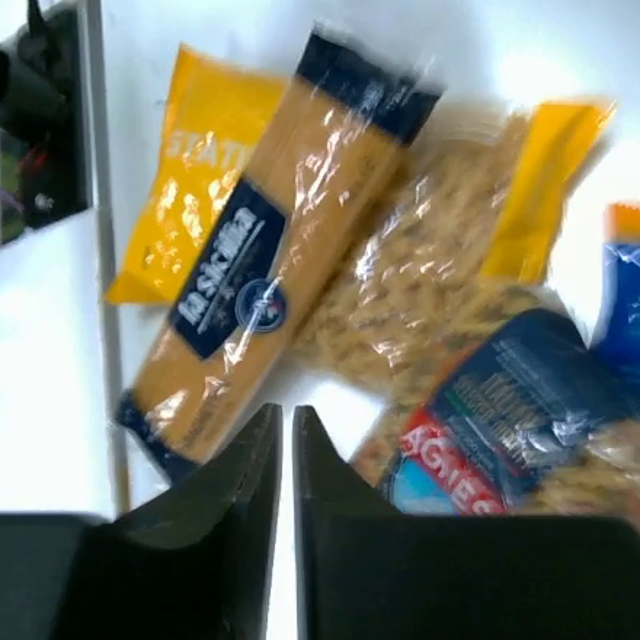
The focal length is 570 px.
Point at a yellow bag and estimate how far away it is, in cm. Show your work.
Pixel: (220, 102)
Edges: (154, 302), (232, 66)
Apparent size = √((232 − 154)² + (302 − 66)²) = 249 px
Real size ≈ 16.3 cm
Depth = focal length × real size ÷ apparent size = 570 × 16.3 ÷ 249 = 37.3 cm
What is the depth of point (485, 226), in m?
0.281
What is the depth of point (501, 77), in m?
0.325
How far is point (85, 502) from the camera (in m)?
0.084
